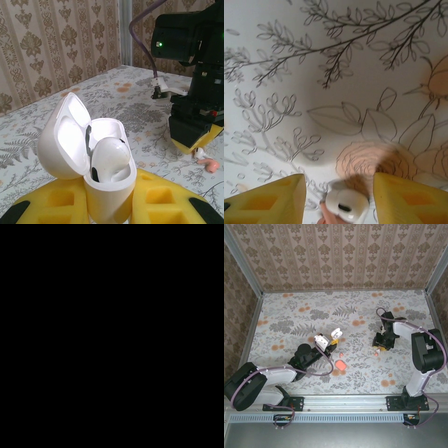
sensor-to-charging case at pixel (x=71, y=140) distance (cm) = 7.0
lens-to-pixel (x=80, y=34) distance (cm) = 65.4
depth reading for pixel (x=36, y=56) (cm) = 55.7
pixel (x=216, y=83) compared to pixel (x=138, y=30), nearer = pixel (x=216, y=83)
